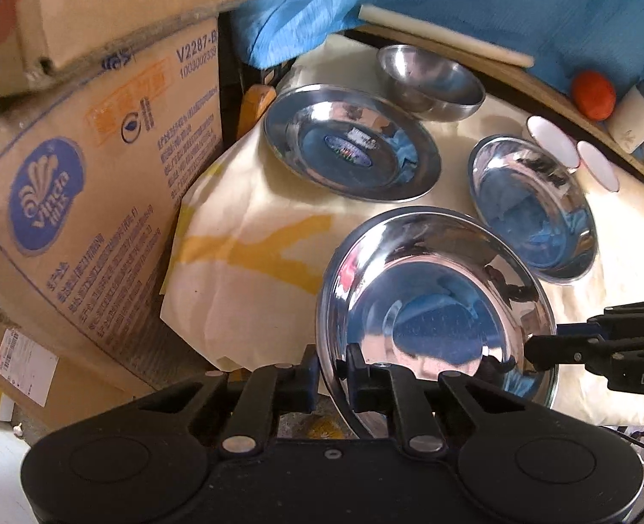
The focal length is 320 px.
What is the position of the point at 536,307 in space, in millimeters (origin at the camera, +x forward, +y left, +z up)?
(172, -140, -28)

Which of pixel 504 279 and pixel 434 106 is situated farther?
pixel 434 106

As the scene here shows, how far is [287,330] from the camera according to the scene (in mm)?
182

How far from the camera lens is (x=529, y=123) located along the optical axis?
0.29 meters

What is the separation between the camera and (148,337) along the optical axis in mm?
184

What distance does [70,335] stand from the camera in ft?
0.37

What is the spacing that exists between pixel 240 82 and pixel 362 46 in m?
0.17

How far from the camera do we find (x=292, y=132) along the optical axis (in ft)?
0.80

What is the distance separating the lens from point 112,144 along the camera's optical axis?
114 mm

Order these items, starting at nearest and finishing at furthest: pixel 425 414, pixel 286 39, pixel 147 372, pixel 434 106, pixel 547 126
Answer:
pixel 425 414, pixel 147 372, pixel 286 39, pixel 434 106, pixel 547 126

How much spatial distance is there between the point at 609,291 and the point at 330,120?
341 mm

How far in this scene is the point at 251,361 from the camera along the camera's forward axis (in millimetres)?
167

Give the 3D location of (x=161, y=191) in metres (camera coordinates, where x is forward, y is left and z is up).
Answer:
(0.169, 0.095, 0.043)

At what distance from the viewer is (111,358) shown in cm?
14.7

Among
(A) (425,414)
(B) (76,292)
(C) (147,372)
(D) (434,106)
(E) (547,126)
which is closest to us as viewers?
(A) (425,414)

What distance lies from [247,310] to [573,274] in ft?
0.86

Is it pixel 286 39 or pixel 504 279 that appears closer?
pixel 504 279

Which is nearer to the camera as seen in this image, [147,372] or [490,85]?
[147,372]

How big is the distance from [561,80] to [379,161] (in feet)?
1.01

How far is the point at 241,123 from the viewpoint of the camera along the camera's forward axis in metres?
0.23

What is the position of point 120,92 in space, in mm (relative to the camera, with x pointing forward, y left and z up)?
(106, 90, 77)

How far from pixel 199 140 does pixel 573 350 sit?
0.866ft

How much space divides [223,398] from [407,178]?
0.22 meters
